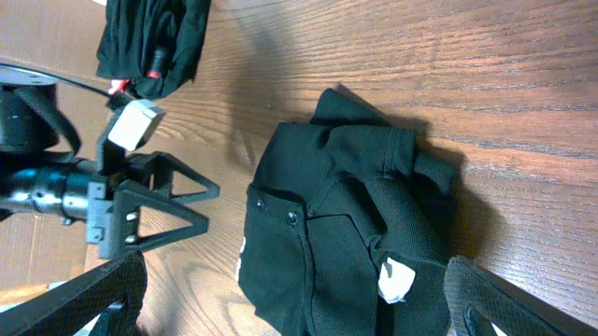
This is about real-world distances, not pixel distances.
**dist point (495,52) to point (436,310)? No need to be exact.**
0.19 m

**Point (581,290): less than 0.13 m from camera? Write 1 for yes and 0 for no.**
0

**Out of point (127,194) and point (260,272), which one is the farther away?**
Point (260,272)

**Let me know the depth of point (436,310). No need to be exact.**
0.20 m

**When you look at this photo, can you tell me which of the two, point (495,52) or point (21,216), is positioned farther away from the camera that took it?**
Point (21,216)

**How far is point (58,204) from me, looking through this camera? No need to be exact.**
0.27 m

